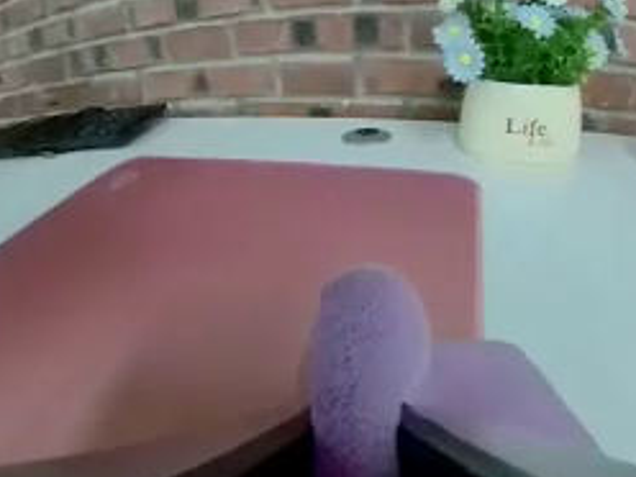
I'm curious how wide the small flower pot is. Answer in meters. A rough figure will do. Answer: 0.07
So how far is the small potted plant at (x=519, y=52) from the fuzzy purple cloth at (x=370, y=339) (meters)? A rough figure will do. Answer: 0.31
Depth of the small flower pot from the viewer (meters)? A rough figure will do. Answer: 0.34
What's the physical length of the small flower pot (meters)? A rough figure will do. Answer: 0.12
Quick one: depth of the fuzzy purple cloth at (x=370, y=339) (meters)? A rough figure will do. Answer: 0.10
